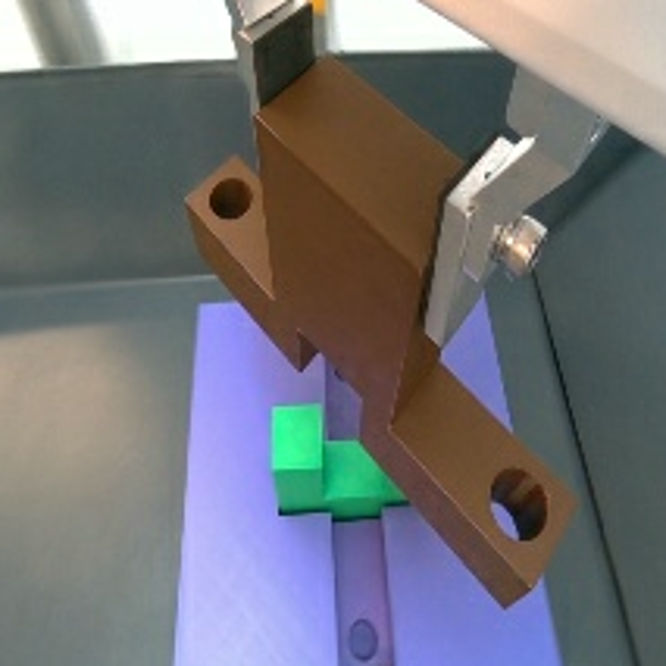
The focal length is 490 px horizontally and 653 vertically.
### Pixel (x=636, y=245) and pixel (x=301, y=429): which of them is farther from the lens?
pixel (x=636, y=245)

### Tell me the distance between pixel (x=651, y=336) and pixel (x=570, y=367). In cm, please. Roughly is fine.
6 centimetres

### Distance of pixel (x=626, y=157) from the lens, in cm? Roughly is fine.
41 centimetres

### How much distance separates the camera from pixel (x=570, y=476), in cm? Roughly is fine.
39 centimetres

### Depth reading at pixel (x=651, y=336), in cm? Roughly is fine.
37 centimetres

